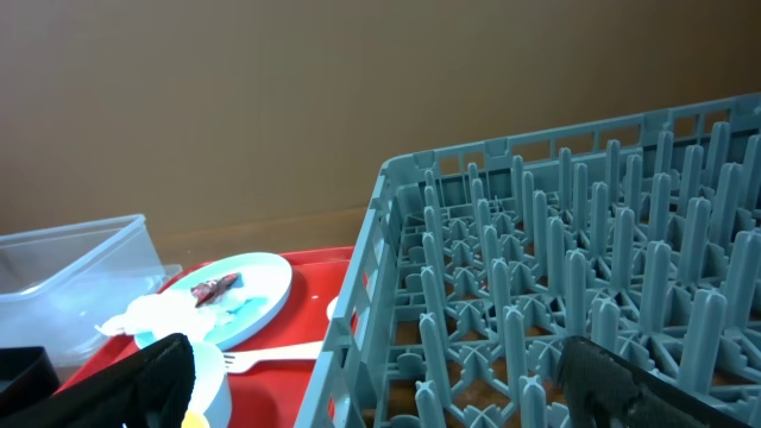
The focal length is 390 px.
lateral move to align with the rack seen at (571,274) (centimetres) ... 13.7 to the right
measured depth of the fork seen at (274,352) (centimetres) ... 35.9
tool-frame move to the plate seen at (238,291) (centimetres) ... 16.7 to the left; 20.4 down; 30.5 forward
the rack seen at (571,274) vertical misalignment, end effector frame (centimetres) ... 8.1 down
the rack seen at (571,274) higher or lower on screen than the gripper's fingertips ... higher
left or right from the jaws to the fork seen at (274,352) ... left
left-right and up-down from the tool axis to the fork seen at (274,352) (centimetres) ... 9.7 to the left; 19.6 down
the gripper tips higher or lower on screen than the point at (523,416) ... higher
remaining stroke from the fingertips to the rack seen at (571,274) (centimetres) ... 15.9
